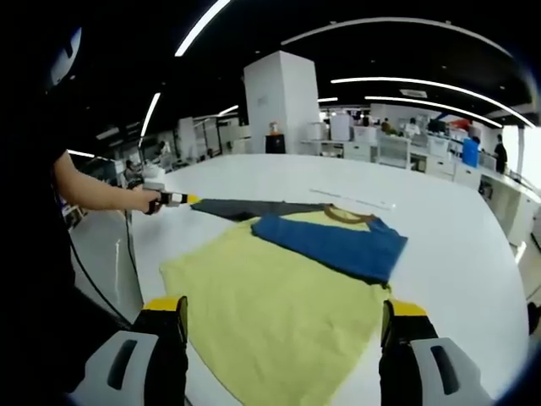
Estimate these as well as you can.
the white pillar located at x=279, y=106 depth from viewpoint	260.9 cm.
range to the blue sleeve located at x=334, y=246	31.4 cm.
farther one between the long-sleeved garment located at x=279, y=283 and the brown collar located at x=341, y=216	The brown collar.
the thin pale strip located at x=368, y=203 z-depth	47.6 cm.
the point at x=305, y=128 z-depth	297.0 cm.
farther object (the point at x=281, y=74 | the point at x=412, y=240)	The point at x=281, y=74.
3D distance between the brown collar located at x=341, y=216 and the thin pale strip located at x=368, y=203	13.0 cm.
